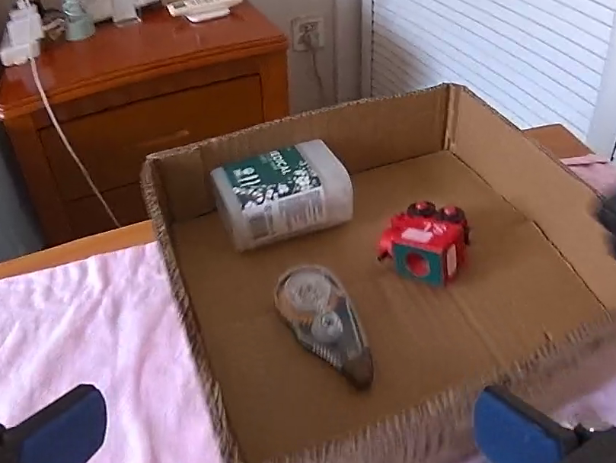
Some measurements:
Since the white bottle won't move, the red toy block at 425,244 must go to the left in the image to meet it.
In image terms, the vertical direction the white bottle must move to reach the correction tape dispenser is down.
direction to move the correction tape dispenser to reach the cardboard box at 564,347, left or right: right
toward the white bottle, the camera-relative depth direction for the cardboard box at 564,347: farther
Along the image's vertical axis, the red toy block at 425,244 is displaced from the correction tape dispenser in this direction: up.
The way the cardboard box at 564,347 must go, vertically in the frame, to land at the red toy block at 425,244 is up.
